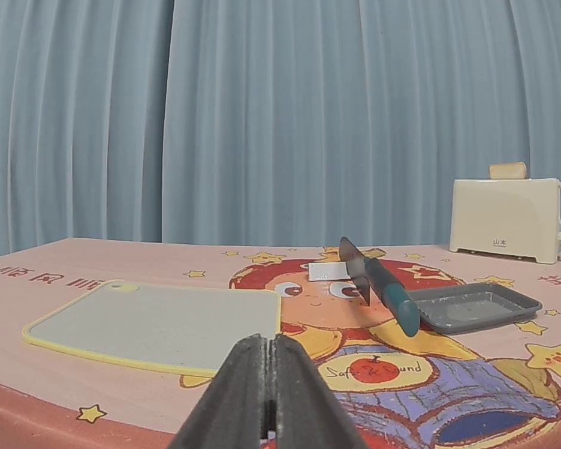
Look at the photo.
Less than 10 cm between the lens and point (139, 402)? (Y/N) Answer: N
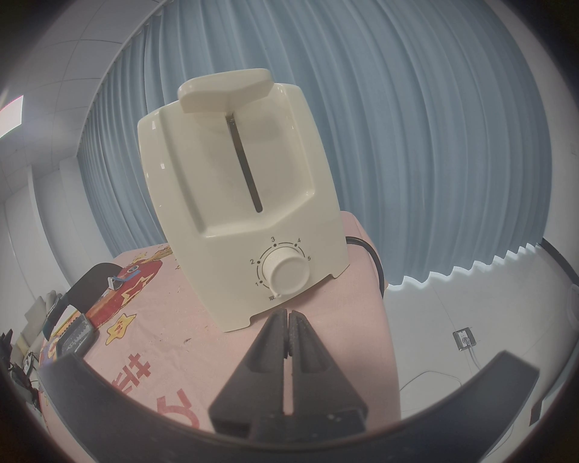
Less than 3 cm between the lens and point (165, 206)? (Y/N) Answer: N
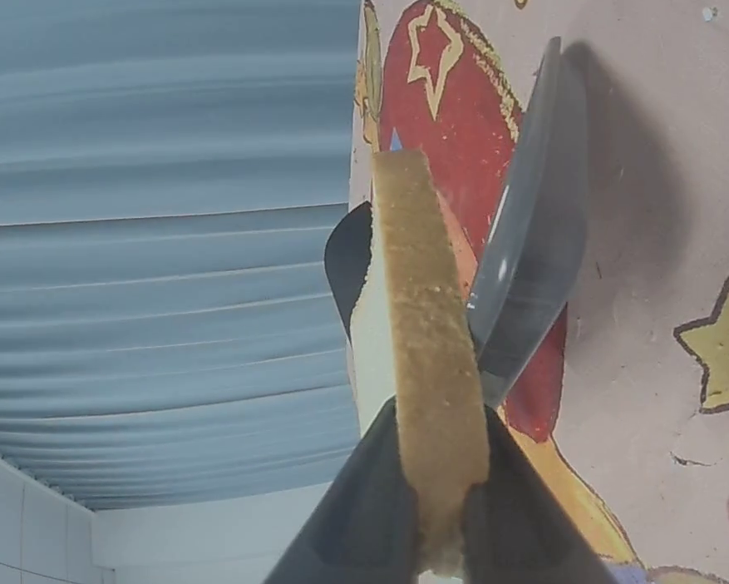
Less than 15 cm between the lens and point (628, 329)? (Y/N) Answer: Y
